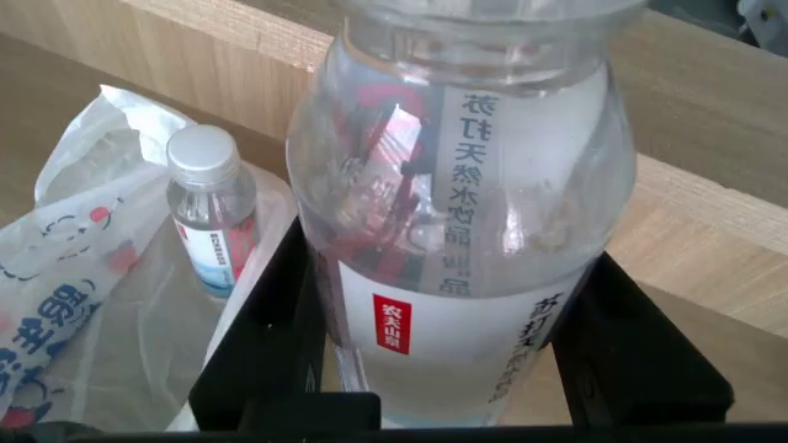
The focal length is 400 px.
Operator: Which side of the image centre is crowded by the white cap seen at <203, 159>, right or left?
Robot: left
Operator: Hit the bottle seen at <212, 192> from its right side, as seen in the image: would it move toward the picture's middle?
Robot: no
Operator: If the camera turned toward the bag seen at <91, 247> and badly overshot, from which edge of the view would the bag seen at <91, 247> leave, left or right?
Robot: right
